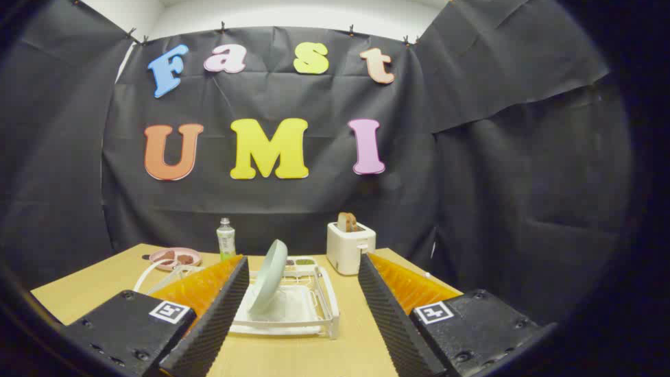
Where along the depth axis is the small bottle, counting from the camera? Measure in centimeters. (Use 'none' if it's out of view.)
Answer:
64.0
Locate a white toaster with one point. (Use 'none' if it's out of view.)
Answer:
(350, 247)
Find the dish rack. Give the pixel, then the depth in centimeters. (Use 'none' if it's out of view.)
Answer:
(302, 307), 44.3 centimeters
